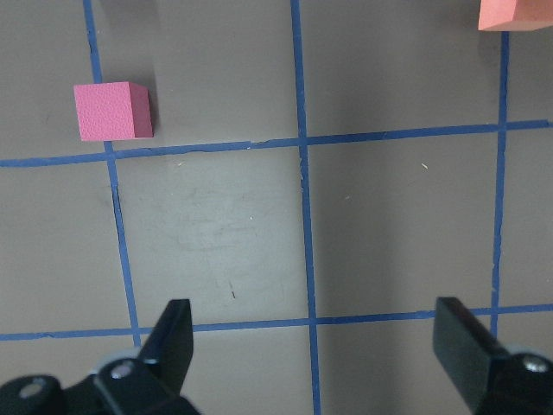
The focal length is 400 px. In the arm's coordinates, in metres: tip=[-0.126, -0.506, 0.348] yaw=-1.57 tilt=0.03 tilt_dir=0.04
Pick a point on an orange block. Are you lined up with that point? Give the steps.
Orange block: at (499, 15)
Where the gripper would land: (299, 187)
Offset right in the picture ≈ 0.200 m
Offset up in the picture ≈ 0.180 m
Picture right, in the arm's axes = (cos(yaw), sin(yaw)) = (cos(-1.57), sin(-1.57)) = (0.001, -1.000)
Picture up, in the arm's axes = (-sin(yaw), cos(yaw)) = (1.000, 0.001)
Move = offset right · picture right + offset up · picture up = 0.200 · (0.001, -1.000) + 0.180 · (1.000, 0.001) = (0.180, -0.200) m
Goal = tip + move = (-0.126, -0.506) + (0.180, -0.200) = (0.054, -0.706) m
Length of the move = √(0.180² + (-0.200)²) = 0.269 m
Lined up (within 0.02 m)? 0.269 ≥ 0.02, so no
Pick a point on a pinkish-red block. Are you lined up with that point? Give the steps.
Pinkish-red block: at (112, 110)
Where the gripper would land: (299, 187)
Offset right in the picture ≈ -0.201 m
Offset up in the picture ≈ 0.094 m
Picture right, in the arm's axes = (cos(yaw), sin(yaw)) = (cos(-1.57), sin(-1.57)) = (0.001, -1.000)
Picture up, in the arm's axes = (-sin(yaw), cos(yaw)) = (1.000, 0.001)
Move = offset right · picture right + offset up · picture up = -0.201 · (0.001, -1.000) + 0.094 · (1.000, 0.001) = (0.094, 0.201) m
Goal = tip + move = (-0.126, -0.506) + (0.094, 0.201) = (-0.032, -0.305) m
Length of the move = √(0.094² + 0.201²) = 0.222 m
Lined up (within 0.02 m)? 0.222 ≥ 0.02, so no
